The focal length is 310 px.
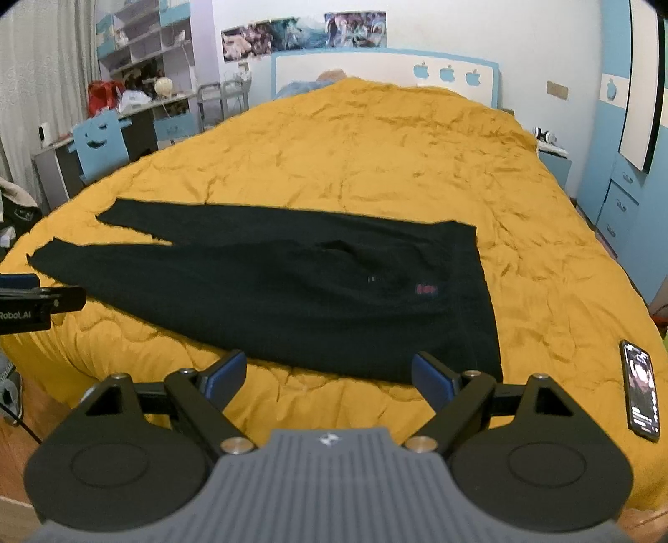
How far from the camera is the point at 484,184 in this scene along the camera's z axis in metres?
0.776

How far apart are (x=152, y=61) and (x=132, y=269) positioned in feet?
9.666

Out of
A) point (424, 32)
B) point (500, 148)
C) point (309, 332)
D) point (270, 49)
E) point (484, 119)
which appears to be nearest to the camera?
point (309, 332)

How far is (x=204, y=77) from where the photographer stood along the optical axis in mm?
1970

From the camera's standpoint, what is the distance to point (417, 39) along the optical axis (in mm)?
1593

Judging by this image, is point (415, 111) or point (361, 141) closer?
point (361, 141)

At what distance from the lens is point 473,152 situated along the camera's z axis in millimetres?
1027

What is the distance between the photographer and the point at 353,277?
1.492 ft

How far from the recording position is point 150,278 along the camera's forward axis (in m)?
0.434

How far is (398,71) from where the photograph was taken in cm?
174.1

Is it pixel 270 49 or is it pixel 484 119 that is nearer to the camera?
pixel 484 119

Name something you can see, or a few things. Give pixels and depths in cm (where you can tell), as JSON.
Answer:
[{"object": "phone", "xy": [641, 394]}, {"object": "bedspread", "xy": [376, 146], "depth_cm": 106.9}]

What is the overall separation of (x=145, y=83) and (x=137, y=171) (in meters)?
2.069

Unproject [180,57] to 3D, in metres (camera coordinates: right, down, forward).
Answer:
(-1.275, -1.862, 1.914)

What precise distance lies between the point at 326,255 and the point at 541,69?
221.3 centimetres

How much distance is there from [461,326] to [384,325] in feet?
0.345

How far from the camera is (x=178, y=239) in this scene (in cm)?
57.1

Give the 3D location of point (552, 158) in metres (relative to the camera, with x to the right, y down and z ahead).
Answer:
(1.326, -0.715, 1.416)
